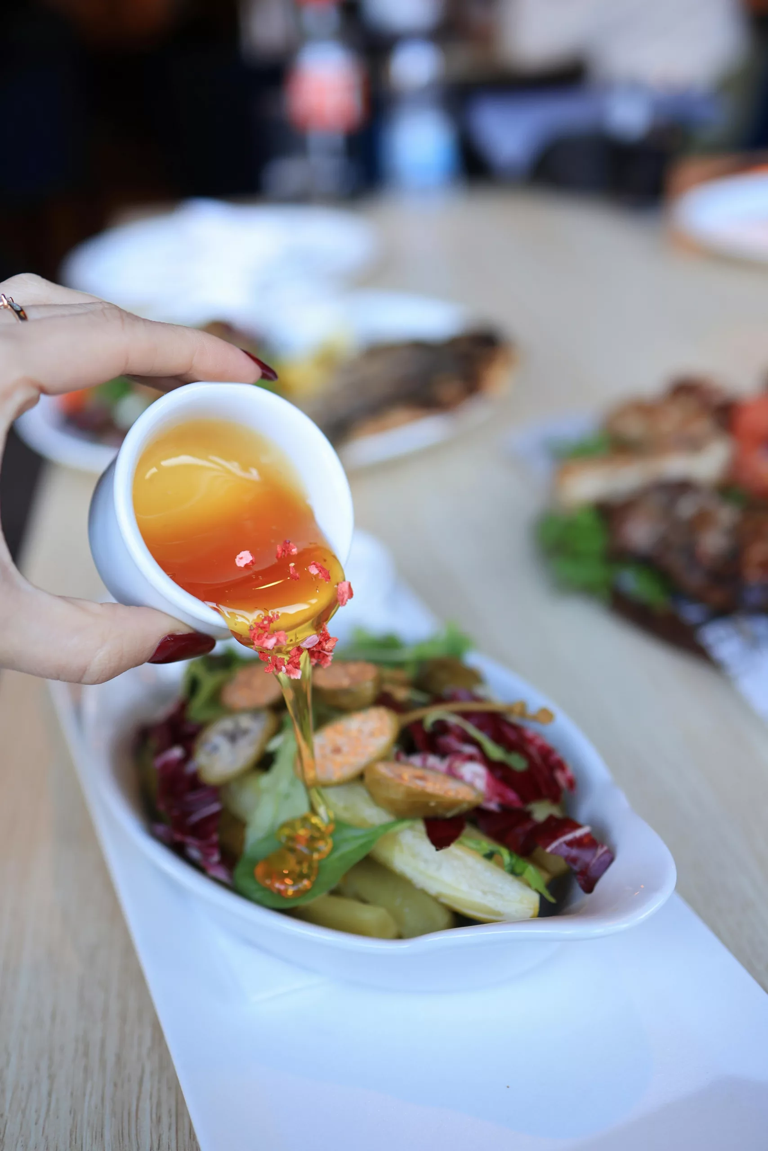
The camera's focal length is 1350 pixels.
What depth would a depth sensor at the camera report for the small white sauce cup (centimetres)?
=> ~39.6 centimeters
What depth would a depth sensor at the camera report for the white oval serving bowl at column 401, row 956 (centimetres)?
=> ~37.6 centimeters
What depth would a depth sensor at the camera report for the blurred bottle in background at column 418, row 121 (centimetres)?
=> ~147.5 centimeters
What depth would a depth sensor at the camera report for the surface at column 454, row 608 (centimetres)?
=> ~60.3 centimeters
What depth would a depth sensor at the camera report for the surface at column 533, row 662 (centimetres)?
=> ~56.3 centimeters
